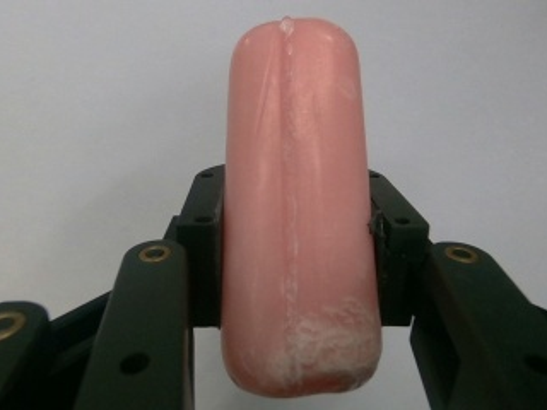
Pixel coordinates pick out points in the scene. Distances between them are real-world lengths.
Tell me how far it is between the spot at (486, 299) and the spot at (38, 52). Reply in plain English.
=> Taking depth into account, the spot at (486, 299) and the spot at (38, 52) are 26.0cm apart.
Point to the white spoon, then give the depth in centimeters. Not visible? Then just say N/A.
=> N/A
Where along the depth axis is the spot at (115, 248), counting from the camera? Reply in plain English.
=> The distance from the camera to the spot at (115, 248) is 17.8cm.
